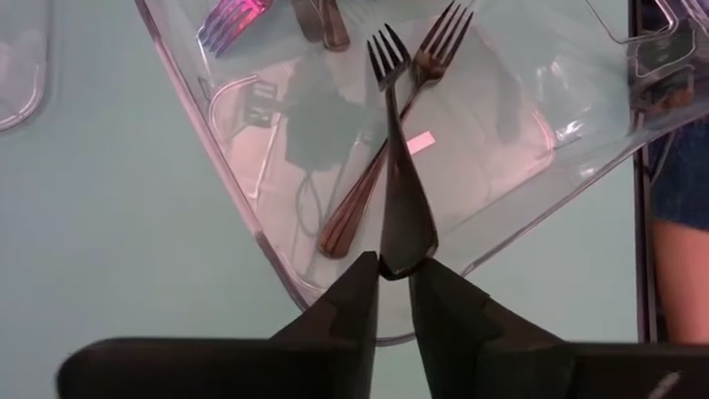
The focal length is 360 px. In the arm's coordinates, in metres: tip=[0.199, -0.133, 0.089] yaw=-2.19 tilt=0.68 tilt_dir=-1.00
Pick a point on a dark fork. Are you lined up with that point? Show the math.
Dark fork: pixel (434, 54)
Where the gripper would land if it went straight down: (325, 283)
Gap right in the picture ≈ 0.072 m
Gap up in the picture ≈ 0.158 m
Picture right, in the arm's axes = (cos(yaw), sin(yaw)) = (cos(-2.19), sin(-2.19)) = (-0.580, -0.814)
Picture up, in the arm's axes = (-sin(yaw), cos(yaw)) = (0.814, -0.580)
Move = gap right · picture right + gap up · picture up = 0.072 · (-0.580, -0.814) + 0.158 · (0.814, -0.580) = (0.087, -0.150) m
Target = tip + move = (0.199, -0.133) + (0.087, -0.150) = (0.286, -0.283) m
Distance to move = √(0.087² + (-0.150)²) = 0.173 m
Lined up (within 0.02 m)? 0.173 ≥ 0.02, so no
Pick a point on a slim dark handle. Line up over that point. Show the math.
Slim dark handle: pixel (336, 237)
Where the gripper would land if it went straight down: (325, 283)
Gap right in the picture ≈ 0.005 m
Gap up in the picture ≈ 0.026 m
Picture right, in the arm's axes = (cos(yaw), sin(yaw)) = (cos(-2.19), sin(-2.19)) = (-0.580, -0.814)
Picture up, in the arm's axes = (-sin(yaw), cos(yaw)) = (0.814, -0.580)
Move = gap right · picture right + gap up · picture up = 0.005 · (-0.580, -0.814) + 0.026 · (0.814, -0.580) = (0.018, -0.019) m
Target = tip + move = (0.199, -0.133) + (0.018, -0.019) = (0.217, -0.152) m
Distance to move = √(0.018² + (-0.019)²) = 0.026 m
Lined up before moving (within 0.02 m)? 0.026 ≥ 0.02, so no
